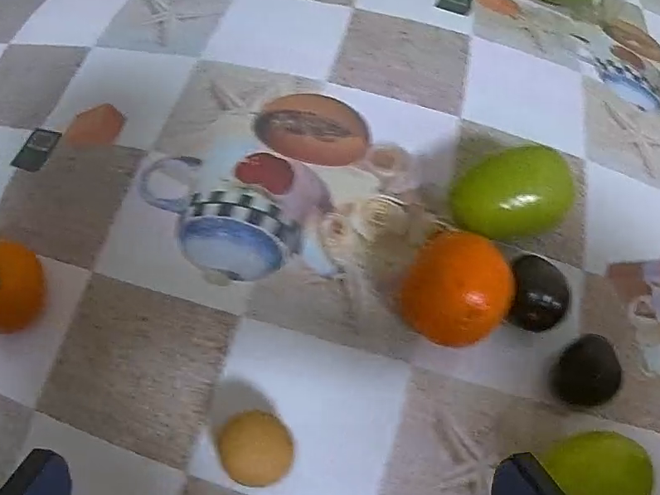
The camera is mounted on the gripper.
the orange at (458, 287) z-depth = 15 cm.
camera-to-small yellow fruit at (256, 448) distance = 15 cm.
